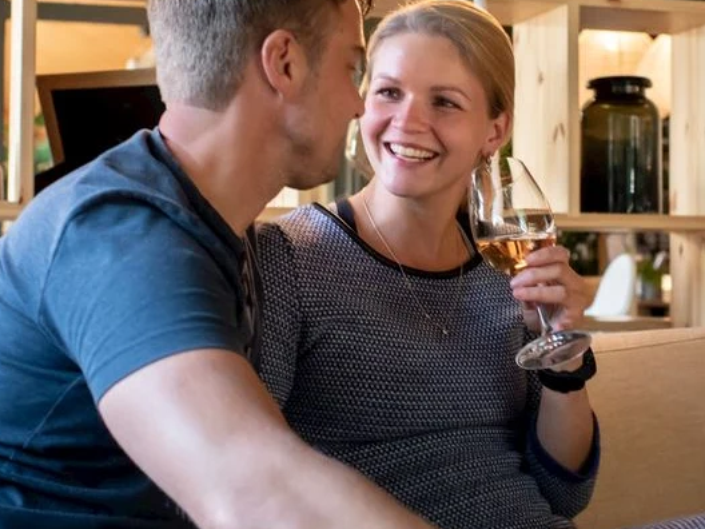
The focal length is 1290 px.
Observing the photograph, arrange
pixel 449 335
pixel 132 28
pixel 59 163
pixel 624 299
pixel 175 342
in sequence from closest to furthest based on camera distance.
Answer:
pixel 175 342 < pixel 449 335 < pixel 59 163 < pixel 624 299 < pixel 132 28

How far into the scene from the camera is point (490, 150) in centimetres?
208

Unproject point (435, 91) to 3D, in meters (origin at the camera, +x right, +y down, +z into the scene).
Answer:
(0.13, -0.26, 1.97)

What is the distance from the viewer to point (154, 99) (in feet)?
8.87

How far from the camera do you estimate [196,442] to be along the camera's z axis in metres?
1.03

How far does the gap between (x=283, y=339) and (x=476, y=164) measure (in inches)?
18.0

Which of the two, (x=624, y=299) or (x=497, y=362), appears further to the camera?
(x=624, y=299)

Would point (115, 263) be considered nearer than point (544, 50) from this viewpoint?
Yes

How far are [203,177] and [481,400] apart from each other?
28.6 inches

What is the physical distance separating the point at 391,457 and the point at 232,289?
2.08 ft

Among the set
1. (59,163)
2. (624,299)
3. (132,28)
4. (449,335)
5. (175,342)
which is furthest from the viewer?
(132,28)

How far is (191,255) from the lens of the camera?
1.13m

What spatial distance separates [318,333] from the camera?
5.87 ft

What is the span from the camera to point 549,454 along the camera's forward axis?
194 cm

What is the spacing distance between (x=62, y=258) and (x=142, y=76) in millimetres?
1639

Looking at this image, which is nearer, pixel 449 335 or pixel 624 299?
pixel 449 335

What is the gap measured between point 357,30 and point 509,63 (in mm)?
678

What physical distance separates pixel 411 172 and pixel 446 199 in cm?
9

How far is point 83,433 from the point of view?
4.10 feet

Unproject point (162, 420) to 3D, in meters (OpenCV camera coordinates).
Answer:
(-0.15, 0.12, 1.05)

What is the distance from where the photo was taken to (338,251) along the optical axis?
189 cm

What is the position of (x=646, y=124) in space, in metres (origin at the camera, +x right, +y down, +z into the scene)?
(0.73, -0.34, 3.15)

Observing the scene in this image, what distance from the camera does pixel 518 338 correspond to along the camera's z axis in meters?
1.98
